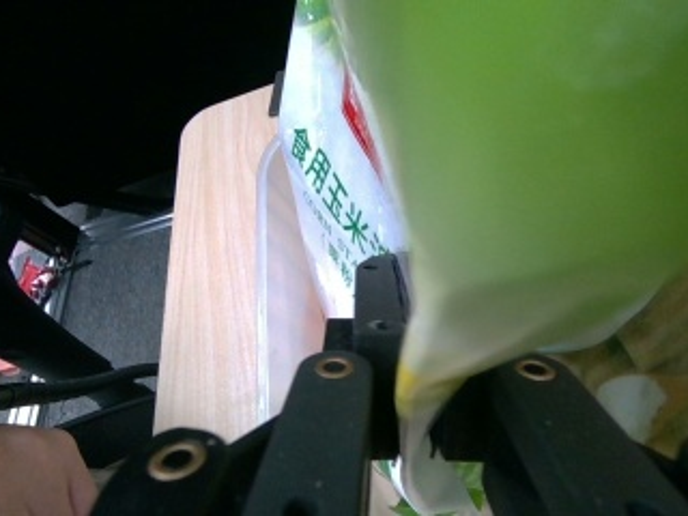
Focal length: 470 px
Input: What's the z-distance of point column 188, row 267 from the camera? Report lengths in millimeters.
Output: 285 millimeters
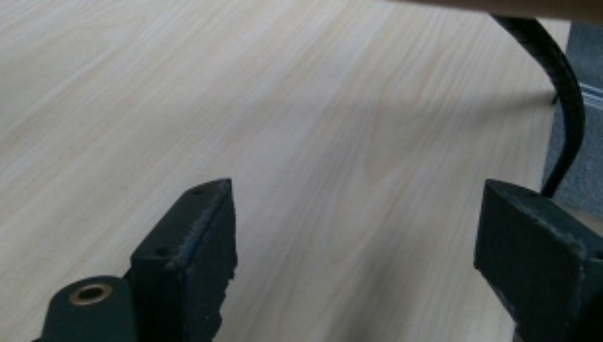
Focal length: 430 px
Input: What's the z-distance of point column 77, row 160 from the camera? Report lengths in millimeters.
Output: 189 millimeters
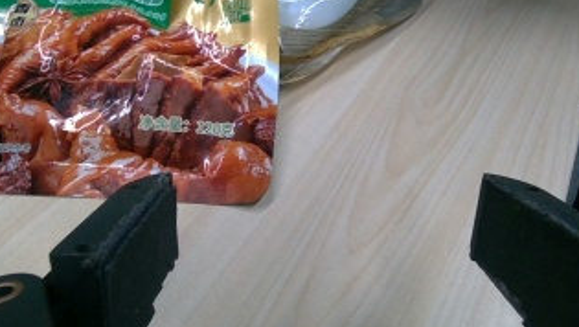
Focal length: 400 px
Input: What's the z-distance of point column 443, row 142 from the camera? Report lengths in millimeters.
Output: 191 millimeters
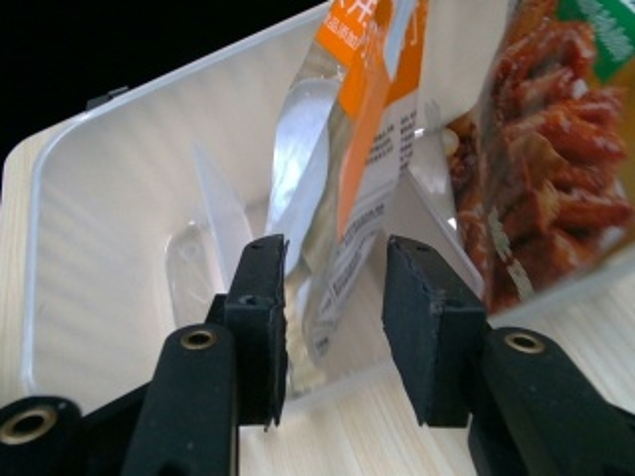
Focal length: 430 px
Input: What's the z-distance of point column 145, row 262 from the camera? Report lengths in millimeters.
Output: 239 millimeters
